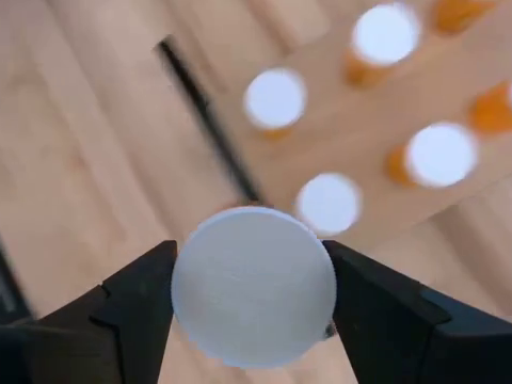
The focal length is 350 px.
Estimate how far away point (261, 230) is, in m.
0.093
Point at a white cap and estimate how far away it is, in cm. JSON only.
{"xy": [276, 91], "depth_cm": 26.8}
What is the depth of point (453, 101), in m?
0.310
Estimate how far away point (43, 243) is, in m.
0.420
